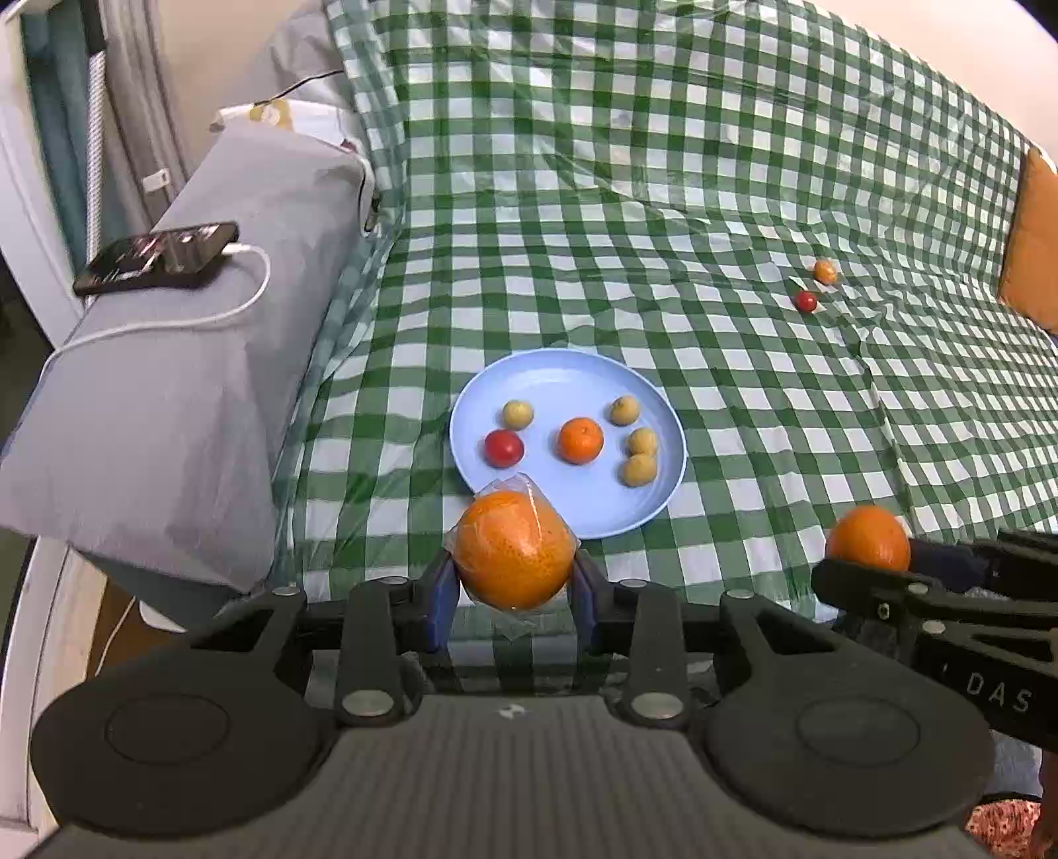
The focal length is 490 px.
In the camera image, the plastic-wrapped orange seen at (512,550) is absent from which side of the small orange fruit seen at (868,535): right or left?
Answer: right
For the red tomato seen at (504,448) and the plastic-wrapped orange seen at (512,550) to be equally far from the camera by moving only the plastic-wrapped orange seen at (512,550), should the plastic-wrapped orange seen at (512,550) go toward the camera or away from the camera?
Answer: away from the camera
I want a half-size crop that excludes the small orange fruit seen at (868,535). Which half do I discard, right or left?
Answer: right
If the camera fired its flash, would the red tomato seen at (504,448) catch more of that light than the small orange fruit seen at (868,535)?
Answer: no
